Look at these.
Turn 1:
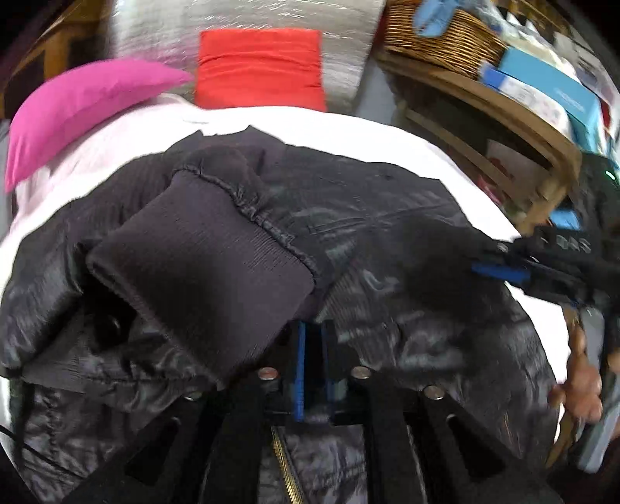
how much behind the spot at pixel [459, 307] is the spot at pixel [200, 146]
About 9.5 centimeters
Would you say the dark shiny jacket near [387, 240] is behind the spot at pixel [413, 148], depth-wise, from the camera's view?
No
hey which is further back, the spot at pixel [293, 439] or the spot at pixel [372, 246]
The spot at pixel [372, 246]
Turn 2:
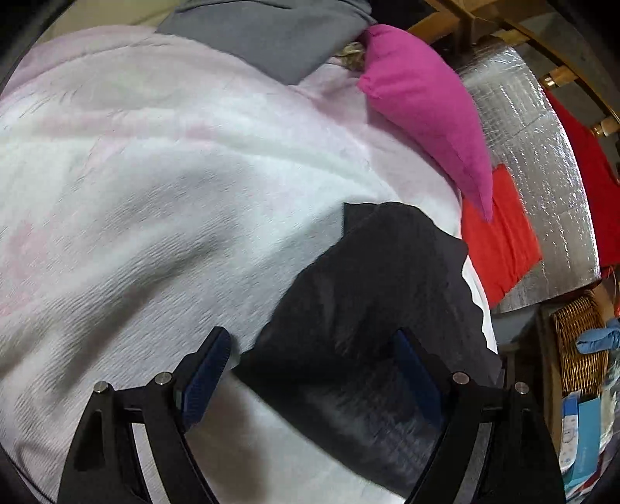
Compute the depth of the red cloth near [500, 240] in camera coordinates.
About 58.2 centimeters
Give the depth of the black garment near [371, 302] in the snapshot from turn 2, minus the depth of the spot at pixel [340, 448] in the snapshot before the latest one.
3.5 centimeters
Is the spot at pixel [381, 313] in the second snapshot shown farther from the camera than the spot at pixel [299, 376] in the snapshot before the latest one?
Yes
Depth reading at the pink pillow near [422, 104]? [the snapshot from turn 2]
About 23.9 centimeters
